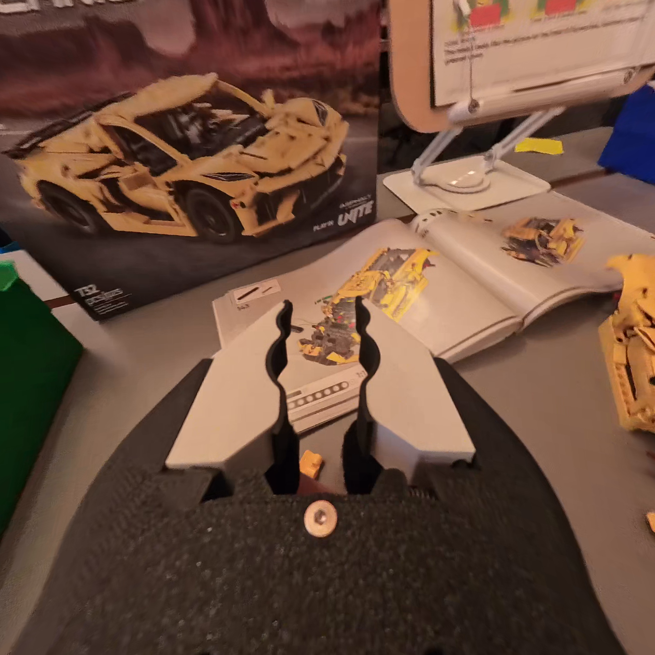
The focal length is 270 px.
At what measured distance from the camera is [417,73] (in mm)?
280

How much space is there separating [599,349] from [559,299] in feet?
0.194

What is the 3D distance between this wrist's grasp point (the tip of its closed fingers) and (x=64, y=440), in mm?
258

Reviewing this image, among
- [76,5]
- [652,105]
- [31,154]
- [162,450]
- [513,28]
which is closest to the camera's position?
[162,450]

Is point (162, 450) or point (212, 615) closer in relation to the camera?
point (212, 615)

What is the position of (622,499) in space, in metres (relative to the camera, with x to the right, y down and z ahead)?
(0.188, 0.109, 0.175)

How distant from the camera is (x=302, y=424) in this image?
218mm

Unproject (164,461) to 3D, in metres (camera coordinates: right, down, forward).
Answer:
(-0.037, 0.030, 0.063)

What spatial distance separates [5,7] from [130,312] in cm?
24.1

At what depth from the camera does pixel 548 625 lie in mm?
39

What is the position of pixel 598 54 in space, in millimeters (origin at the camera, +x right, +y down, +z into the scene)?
(298, -300, 302)

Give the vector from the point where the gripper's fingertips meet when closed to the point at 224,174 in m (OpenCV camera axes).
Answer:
(-0.105, -0.142, 0.130)

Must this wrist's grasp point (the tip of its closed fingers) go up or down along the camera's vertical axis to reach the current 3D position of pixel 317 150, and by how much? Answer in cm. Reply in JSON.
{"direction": "up", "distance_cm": 18.4}

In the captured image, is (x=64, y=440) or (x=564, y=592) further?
(x=64, y=440)

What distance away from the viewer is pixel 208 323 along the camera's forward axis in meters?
0.305

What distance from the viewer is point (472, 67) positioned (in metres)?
0.284

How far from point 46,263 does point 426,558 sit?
0.368 m

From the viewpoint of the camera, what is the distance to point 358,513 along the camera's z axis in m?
0.050

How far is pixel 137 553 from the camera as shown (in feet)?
0.149

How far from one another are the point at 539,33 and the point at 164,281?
0.481 metres

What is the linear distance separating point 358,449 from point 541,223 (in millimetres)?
391

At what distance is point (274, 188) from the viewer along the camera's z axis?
31.2cm

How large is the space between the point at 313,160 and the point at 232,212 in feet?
0.358

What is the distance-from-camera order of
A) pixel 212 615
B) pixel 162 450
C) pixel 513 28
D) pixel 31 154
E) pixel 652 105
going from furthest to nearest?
pixel 652 105, pixel 513 28, pixel 31 154, pixel 162 450, pixel 212 615

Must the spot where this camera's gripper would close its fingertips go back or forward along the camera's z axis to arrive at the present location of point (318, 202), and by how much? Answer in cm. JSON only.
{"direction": "forward", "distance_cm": 19.5}

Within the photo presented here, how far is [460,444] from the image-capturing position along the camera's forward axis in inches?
2.63

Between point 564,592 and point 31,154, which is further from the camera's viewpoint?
point 31,154
